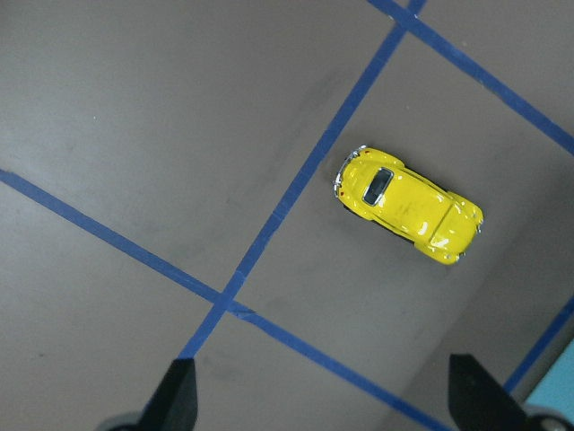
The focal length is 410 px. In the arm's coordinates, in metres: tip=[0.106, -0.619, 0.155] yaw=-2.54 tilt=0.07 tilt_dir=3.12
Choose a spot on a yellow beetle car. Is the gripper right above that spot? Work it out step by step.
Yellow beetle car: at (375, 186)
Going straight down, the gripper lands at: (293, 264)
Offset right in the image ~ 0.054 m
Offset up in the image ~ 0.061 m
Image right, in the arm's axes = (cos(yaw), sin(yaw)) = (cos(-2.54), sin(-2.54)) = (-0.824, -0.566)
Image up, in the arm's axes = (-sin(yaw), cos(yaw)) = (0.566, -0.824)
Move = offset right * image right + offset up * image up = 0.054 * (-0.824, -0.566) + 0.061 * (0.566, -0.824) = (-0.010, -0.081) m
Goal = tip + move = (0.106, -0.619) + (-0.010, -0.081) = (0.096, -0.700) m
Length of the move = sqrt((-0.010)**2 + (-0.081)**2) = 0.082 m
Lined up (within 0.02 m)? 0.082 >= 0.02, so no
